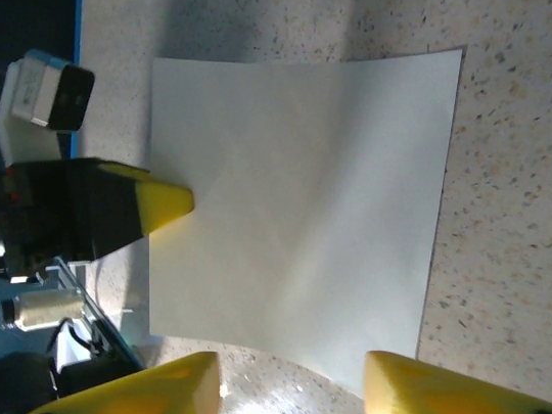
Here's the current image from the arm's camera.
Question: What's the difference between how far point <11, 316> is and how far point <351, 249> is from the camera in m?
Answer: Just about 0.333 m.

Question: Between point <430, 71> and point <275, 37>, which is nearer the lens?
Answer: point <430, 71>

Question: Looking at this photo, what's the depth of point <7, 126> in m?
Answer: It's 0.242 m away.

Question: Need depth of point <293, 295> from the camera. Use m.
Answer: Close to 0.266 m.

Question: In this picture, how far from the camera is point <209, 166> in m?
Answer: Approximately 0.270 m.

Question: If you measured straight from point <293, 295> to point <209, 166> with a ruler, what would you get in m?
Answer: 0.104 m

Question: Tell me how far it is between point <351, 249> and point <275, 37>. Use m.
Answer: It comes to 0.156 m.

